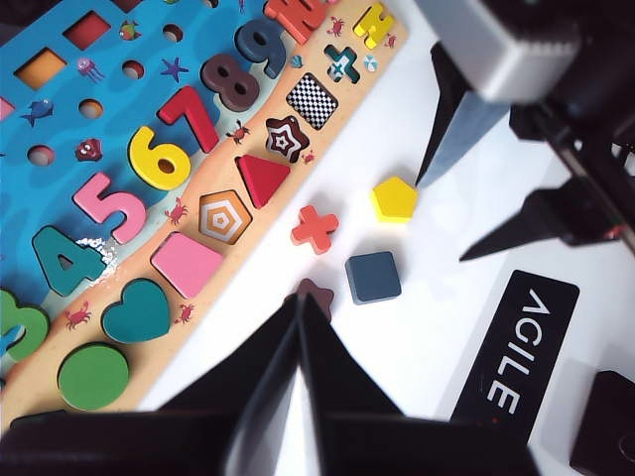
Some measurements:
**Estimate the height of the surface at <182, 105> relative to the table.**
3.7 cm

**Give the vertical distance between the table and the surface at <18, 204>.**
3.8 cm

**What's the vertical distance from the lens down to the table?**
31.8 cm

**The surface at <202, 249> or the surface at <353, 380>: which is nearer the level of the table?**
The surface at <202, 249>

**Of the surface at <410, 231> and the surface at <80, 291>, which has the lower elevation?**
The surface at <410, 231>

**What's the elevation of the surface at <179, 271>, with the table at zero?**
1.7 cm

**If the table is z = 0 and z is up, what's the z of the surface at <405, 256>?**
0.0 cm

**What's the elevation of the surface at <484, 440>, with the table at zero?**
27.6 cm

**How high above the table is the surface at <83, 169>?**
3.6 cm

